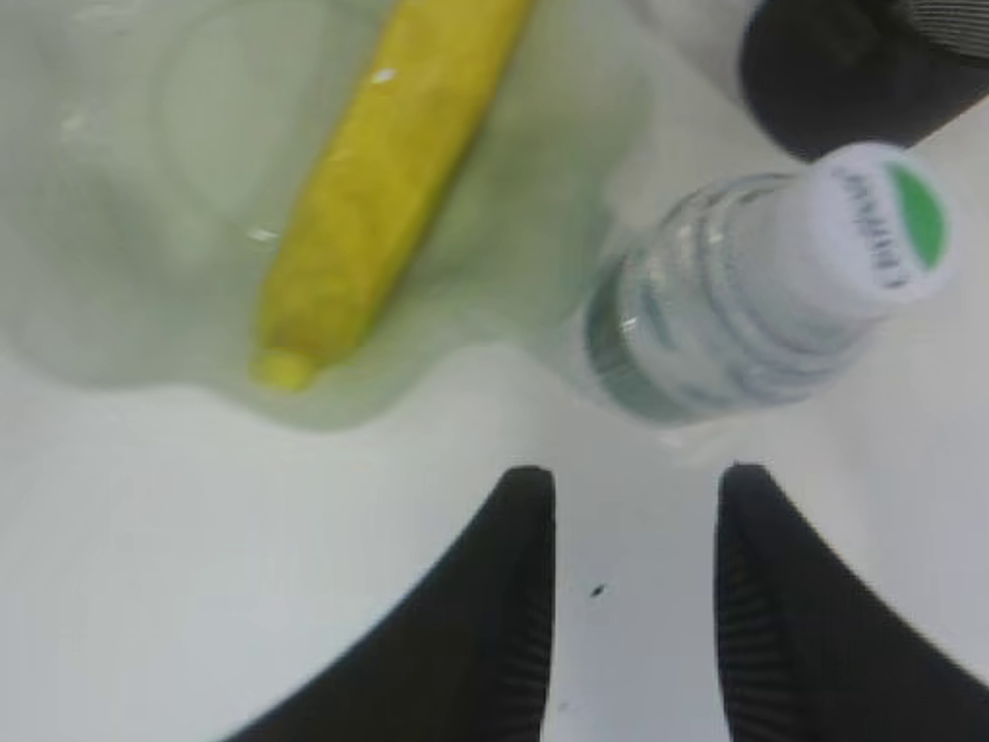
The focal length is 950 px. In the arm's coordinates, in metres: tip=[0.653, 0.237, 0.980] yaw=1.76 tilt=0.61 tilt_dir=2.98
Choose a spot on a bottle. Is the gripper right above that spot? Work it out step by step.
Bottle: at (788, 316)
Going straight down, the gripper lands at: (487, 499)
Error right in the image ≈ 0.041 m
Error up in the image ≈ 0.037 m
Image right, in the arm's axes = (cos(yaw), sin(yaw)) = (cos(1.76), sin(1.76)) = (-0.188, 0.982)
Image up, in the arm's axes = (-sin(yaw), cos(yaw)) = (-0.982, -0.188)
Move = error right · image right + error up · image up = 0.041 · (-0.188, 0.982) + 0.037 · (-0.982, -0.188) = (-0.044, 0.033) m
Target = tip + move = (0.653, 0.237) + (-0.044, 0.033) = (0.609, 0.270) m
Length of the move = √((-0.044)² + 0.033²) = 0.055 m
Lined up (within 0.02 m)? 0.055 ≥ 0.02, so no
